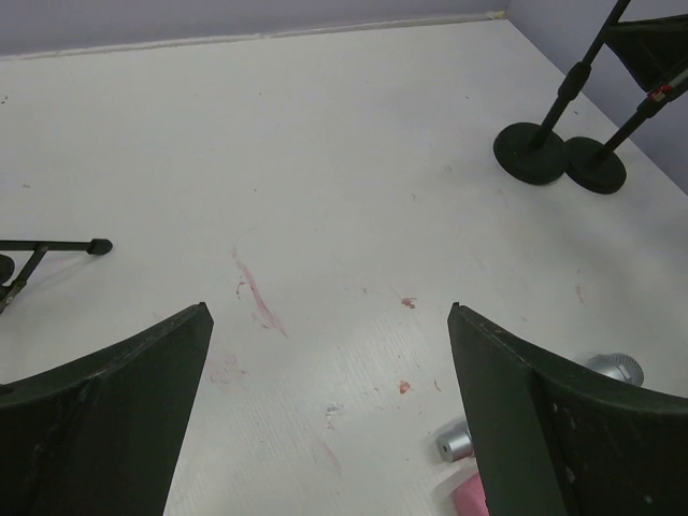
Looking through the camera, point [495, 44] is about 31.4in away.
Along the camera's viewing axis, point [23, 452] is 2.5in out.
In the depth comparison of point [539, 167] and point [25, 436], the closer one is point [25, 436].
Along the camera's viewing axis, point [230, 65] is 23.3in out.
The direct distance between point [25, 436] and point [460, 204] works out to 21.1in.
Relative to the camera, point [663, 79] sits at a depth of 17.1in.
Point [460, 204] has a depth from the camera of 21.7in.
